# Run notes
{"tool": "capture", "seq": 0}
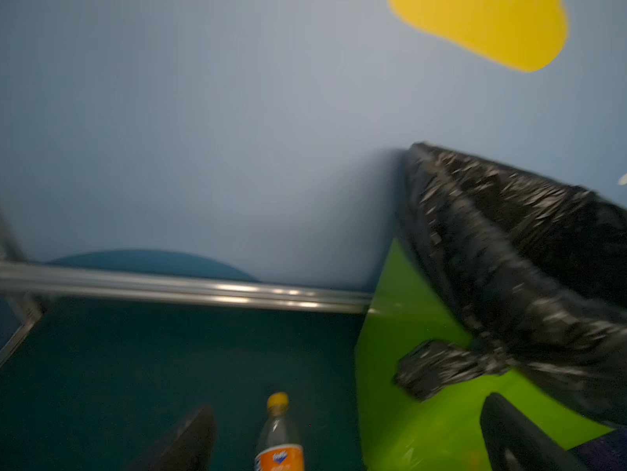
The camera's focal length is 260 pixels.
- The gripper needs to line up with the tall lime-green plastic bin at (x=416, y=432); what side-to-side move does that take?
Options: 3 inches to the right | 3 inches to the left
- 3 inches to the right
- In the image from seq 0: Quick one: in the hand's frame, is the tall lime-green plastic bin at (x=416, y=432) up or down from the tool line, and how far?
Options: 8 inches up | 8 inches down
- 8 inches down
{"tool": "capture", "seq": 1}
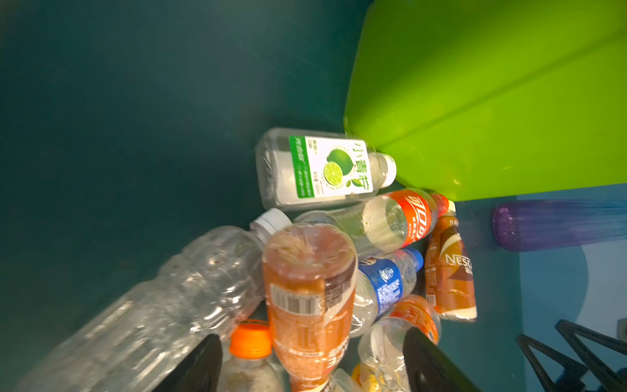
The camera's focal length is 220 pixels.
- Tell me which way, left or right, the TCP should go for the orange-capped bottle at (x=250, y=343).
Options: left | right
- left
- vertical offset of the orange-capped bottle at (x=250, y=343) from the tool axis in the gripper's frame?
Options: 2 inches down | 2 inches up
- 2 inches down
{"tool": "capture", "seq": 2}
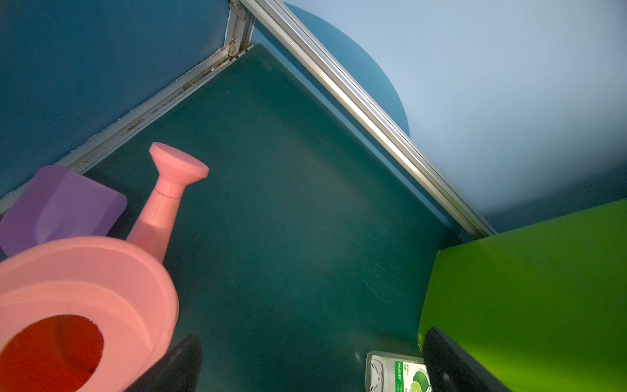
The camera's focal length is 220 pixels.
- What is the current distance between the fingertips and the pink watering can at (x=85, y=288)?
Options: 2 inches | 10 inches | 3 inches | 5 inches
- 5 inches
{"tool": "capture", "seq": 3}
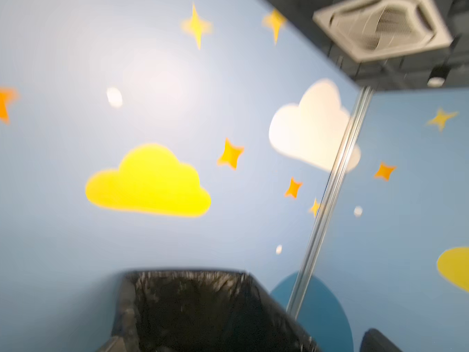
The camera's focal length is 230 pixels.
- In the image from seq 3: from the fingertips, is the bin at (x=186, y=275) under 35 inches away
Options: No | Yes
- Yes
